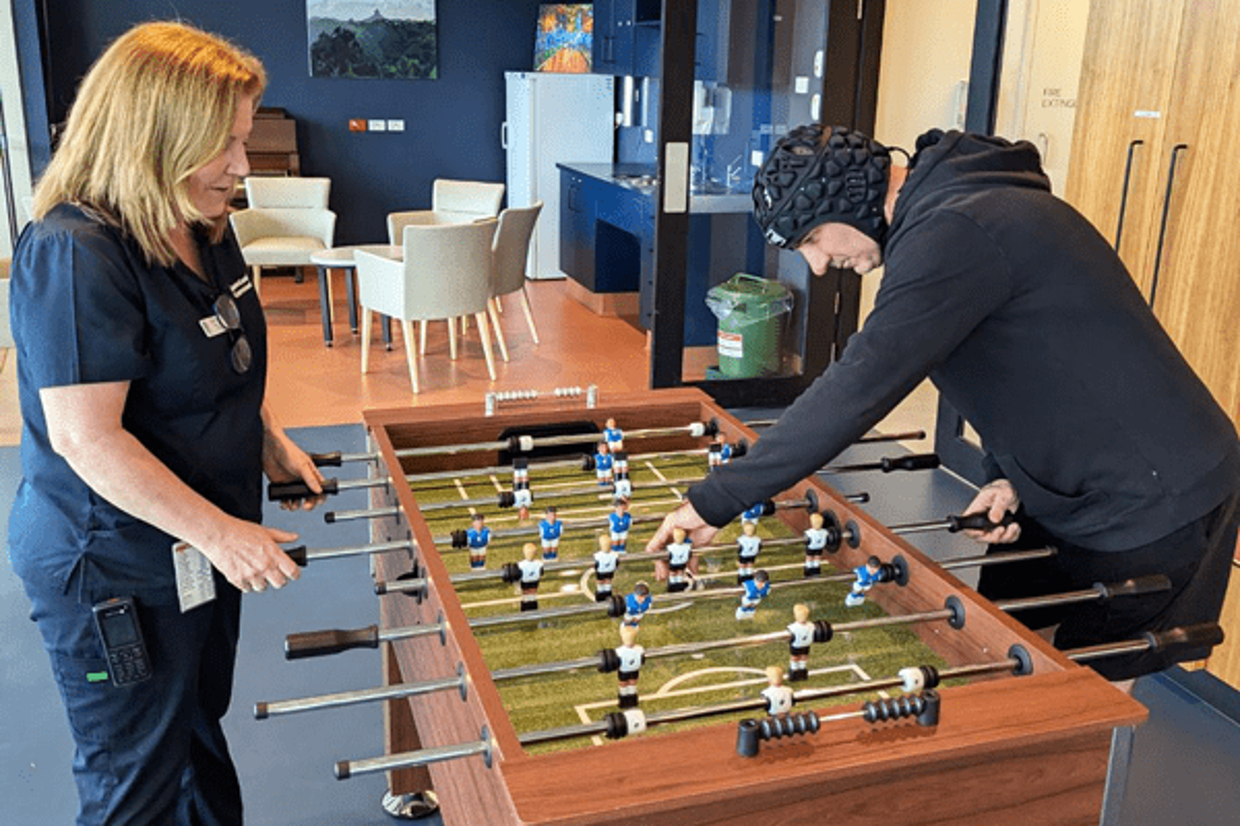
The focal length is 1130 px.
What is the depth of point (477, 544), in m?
1.89
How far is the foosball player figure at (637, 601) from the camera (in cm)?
168.8
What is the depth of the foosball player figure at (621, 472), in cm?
231.8
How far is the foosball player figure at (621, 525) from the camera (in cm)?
200.6
